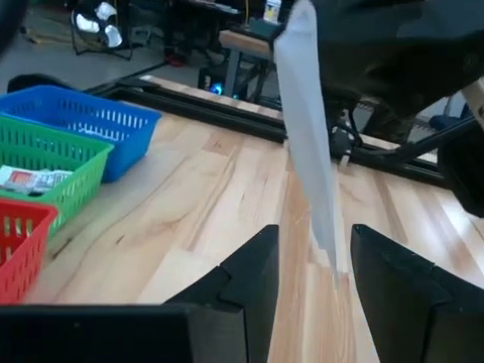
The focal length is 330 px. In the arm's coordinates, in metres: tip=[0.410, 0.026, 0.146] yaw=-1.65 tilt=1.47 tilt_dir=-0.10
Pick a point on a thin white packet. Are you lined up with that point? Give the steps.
Thin white packet: pixel (295, 43)
Spot straight below the gripper: below the picture
Offset right in the picture ≈ -0.019 m
Offset up in the picture ≈ 0.005 m
Picture right, in the arm's axes = (cos(yaw), sin(yaw)) = (cos(-1.65), sin(-1.65)) = (-0.079, -0.997)
Picture up, in the arm's axes = (-sin(yaw), cos(yaw)) = (0.997, -0.079)
Move = offset right * picture right + offset up * picture up = -0.019 * (-0.079, -0.997) + 0.005 * (0.997, -0.079) = (0.006, 0.019) m
Target = tip + move = (0.410, 0.026) + (0.006, 0.019) = (0.416, 0.045) m
Distance to move = sqrt(0.006^2 + 0.019^2) = 0.01992 m
Lined up (within 0.02 m)? 0.01992 < 0.02, so yes
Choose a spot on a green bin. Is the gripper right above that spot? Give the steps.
Green bin: pixel (4, 141)
Spot straight below the gripper: below the picture
Offset right in the picture ≈ -0.280 m
Offset up in the picture ≈ 0.218 m
Picture right, in the arm's axes = (cos(yaw), sin(yaw)) = (cos(-1.65), sin(-1.65)) = (-0.079, -0.997)
Picture up, in the arm's axes = (-sin(yaw), cos(yaw)) = (0.997, -0.079)
Move = offset right * picture right + offset up * picture up = -0.280 * (-0.079, -0.997) + 0.218 * (0.997, -0.079) = (0.239, 0.262) m
Target = tip + move = (0.410, 0.026) + (0.239, 0.262) = (0.649, 0.288) m
Distance to move = sqrt(0.239^2 + 0.262^2) = 0.355 m
Lined up (within 0.02 m)? 0.355 >= 0.02, so no
